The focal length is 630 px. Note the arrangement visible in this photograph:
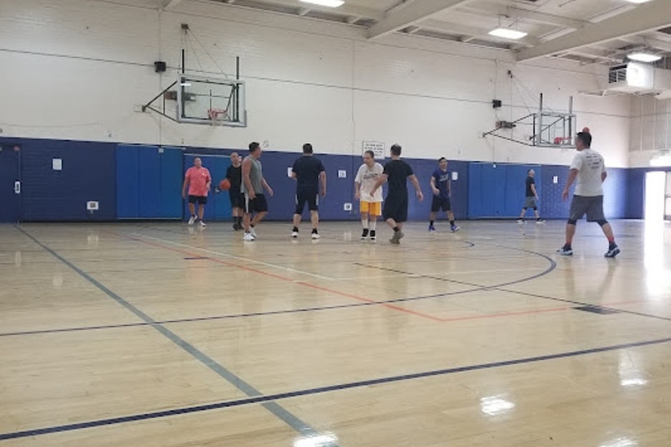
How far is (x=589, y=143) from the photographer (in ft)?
30.2

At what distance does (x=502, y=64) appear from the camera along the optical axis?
25.7m

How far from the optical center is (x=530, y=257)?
9.35 meters

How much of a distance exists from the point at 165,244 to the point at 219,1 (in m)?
11.7

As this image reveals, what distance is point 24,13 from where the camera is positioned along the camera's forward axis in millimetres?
17811

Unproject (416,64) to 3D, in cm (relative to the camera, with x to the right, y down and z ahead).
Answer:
(304, -597, 2383)

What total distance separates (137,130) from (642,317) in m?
17.4

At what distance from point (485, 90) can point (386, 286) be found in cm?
2094

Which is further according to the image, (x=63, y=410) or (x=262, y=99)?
(x=262, y=99)

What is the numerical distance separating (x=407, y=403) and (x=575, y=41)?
2259cm

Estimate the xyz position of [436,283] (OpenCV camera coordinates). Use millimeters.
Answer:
(1007, 600, 6283)

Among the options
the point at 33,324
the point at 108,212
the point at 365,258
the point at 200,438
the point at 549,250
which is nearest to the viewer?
the point at 200,438

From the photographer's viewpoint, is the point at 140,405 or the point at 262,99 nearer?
the point at 140,405

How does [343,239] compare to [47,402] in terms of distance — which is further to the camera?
[343,239]

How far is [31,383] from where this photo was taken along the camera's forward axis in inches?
111

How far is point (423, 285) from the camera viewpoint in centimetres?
611

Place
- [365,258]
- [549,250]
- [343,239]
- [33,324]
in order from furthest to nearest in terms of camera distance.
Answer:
[343,239], [549,250], [365,258], [33,324]

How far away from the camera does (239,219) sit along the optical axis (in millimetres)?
16159

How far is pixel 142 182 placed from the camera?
19.6m

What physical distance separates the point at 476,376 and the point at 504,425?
2.12ft

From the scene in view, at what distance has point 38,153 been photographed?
60.2ft

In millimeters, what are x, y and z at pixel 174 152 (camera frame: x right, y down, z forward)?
(-5045, -2207, 19974)

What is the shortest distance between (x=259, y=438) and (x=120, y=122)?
1845 cm
